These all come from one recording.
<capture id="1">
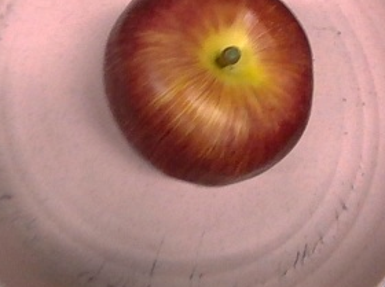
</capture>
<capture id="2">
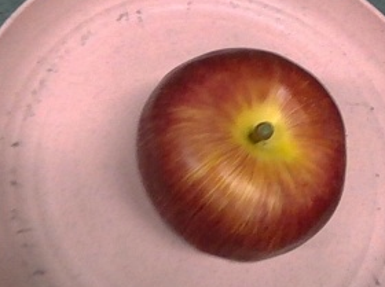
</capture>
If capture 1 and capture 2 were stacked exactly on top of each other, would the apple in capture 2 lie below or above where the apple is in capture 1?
below
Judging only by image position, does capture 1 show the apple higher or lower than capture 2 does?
higher
